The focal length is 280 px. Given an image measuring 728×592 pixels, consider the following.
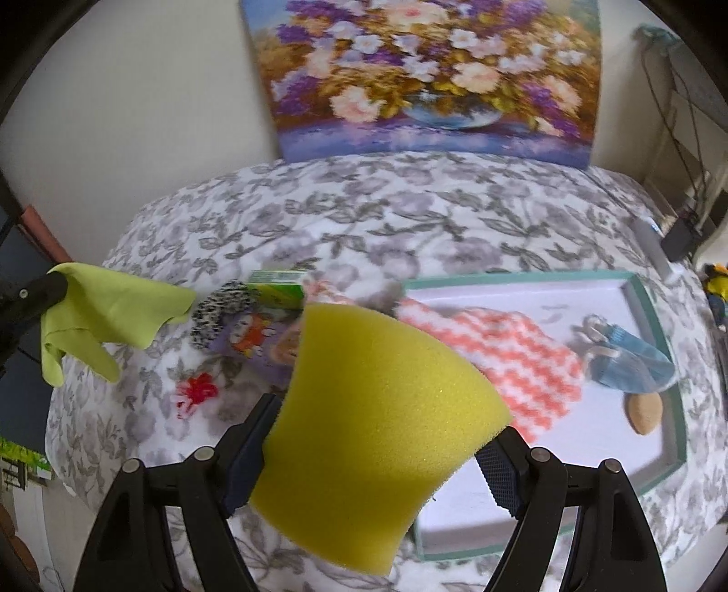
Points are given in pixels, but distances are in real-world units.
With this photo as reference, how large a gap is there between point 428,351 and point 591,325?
25.7 centimetres

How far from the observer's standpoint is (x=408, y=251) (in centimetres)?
30.1

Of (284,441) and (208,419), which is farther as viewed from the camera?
(208,419)

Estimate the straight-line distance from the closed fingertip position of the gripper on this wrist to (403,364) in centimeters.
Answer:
5.7

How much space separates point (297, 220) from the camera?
35.8cm

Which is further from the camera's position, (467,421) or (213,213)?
(213,213)

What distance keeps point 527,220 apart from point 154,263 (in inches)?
23.19

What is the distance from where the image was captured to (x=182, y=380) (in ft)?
0.852

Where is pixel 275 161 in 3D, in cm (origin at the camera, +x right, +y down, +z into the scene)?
(-18.5, -31.5, 46.8)

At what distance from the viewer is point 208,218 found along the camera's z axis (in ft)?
1.340

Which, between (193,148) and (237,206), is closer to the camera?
(237,206)

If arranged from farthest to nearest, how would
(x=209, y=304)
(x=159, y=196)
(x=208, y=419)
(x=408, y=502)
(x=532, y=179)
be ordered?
(x=159, y=196)
(x=532, y=179)
(x=209, y=304)
(x=208, y=419)
(x=408, y=502)

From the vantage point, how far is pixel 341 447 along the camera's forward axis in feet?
0.254

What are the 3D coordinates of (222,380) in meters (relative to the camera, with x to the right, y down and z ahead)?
(-0.150, 0.061, 0.255)

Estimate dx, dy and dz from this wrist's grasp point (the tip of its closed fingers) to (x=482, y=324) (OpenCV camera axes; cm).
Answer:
(8.3, -3.4, 6.7)

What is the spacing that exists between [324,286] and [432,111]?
351 millimetres

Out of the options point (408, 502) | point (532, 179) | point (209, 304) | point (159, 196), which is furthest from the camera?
point (159, 196)

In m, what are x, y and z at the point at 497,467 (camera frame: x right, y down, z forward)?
(0.042, 0.048, 0.075)

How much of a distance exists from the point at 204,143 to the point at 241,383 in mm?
544

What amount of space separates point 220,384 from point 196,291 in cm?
13.2

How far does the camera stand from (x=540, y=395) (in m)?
0.183

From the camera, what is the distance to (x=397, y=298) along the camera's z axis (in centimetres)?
27.3

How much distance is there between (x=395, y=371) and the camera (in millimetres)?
78

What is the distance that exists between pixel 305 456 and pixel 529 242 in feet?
1.074

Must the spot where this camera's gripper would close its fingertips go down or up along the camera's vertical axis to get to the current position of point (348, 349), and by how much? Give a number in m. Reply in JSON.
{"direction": "up", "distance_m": 0.028}

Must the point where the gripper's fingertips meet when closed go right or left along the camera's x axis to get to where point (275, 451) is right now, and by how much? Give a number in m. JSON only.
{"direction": "left", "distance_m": 0.033}

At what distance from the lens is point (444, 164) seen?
0.384m
